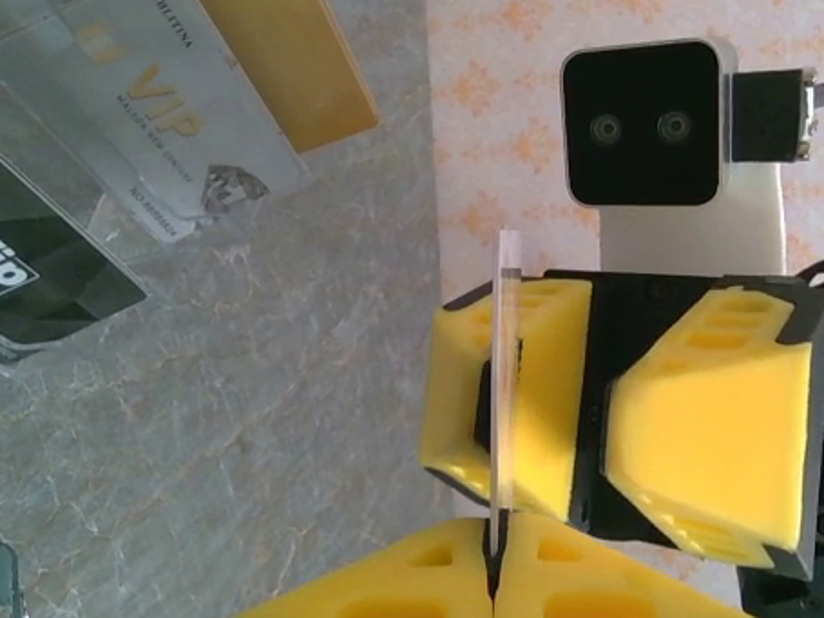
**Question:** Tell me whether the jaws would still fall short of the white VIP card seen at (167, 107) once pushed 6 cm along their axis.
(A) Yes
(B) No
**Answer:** (A)

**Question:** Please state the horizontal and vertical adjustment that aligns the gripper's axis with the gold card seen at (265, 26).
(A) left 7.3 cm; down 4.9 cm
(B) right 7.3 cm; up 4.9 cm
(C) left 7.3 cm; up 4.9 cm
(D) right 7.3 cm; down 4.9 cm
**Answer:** (C)

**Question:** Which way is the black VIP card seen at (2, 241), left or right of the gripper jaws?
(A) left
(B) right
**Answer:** (A)

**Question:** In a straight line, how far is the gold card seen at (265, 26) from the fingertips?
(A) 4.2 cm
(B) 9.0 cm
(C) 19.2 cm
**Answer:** (C)

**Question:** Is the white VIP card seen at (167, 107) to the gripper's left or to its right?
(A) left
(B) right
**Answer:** (A)

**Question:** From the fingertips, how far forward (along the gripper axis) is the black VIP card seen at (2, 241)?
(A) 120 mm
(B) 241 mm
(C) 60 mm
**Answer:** (A)

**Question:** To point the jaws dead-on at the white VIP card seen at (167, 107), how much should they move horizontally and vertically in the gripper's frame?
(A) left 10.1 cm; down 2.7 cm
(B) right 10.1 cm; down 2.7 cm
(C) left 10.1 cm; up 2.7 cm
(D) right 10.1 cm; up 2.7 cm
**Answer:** (C)

